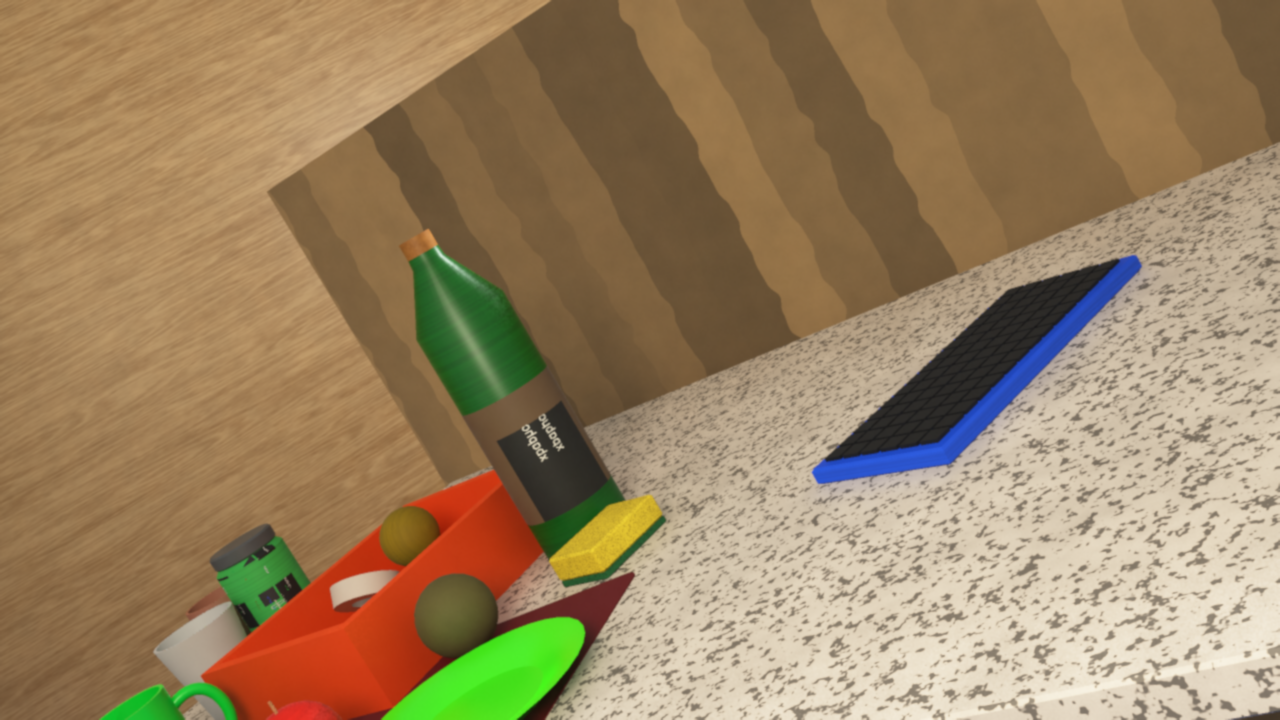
Tell me whether the keyboard seen at [976, 375] is closer to the camera than the ball seen at [407, 534].
(A) Yes (B) No
Answer: (A) Yes
Tell me whether the sponge seen at [607, 541] is closer to the camera than the surface at [113, 29].
(A) Yes (B) No
Answer: (A) Yes
Tell me whether the surface at [205, 561] is closer to the camera than the bottle seen at [507, 397].
(A) No (B) Yes
Answer: (A) No
Tell me whether the surface at [381, 586] is closer to the camera than the surface at [683, 589].
(A) Yes (B) No
Answer: (B) No
Tell me whether the surface at [505, 611] is closer to the camera than the surface at [1138, 598].
(A) Yes (B) No
Answer: (B) No
Find the depth of the surface at [1102, 289].
(A) 203.7 centimeters (B) 408.3 centimeters (C) 101.6 centimeters (D) 818.5 centimeters
Answer: (C) 101.6 centimeters
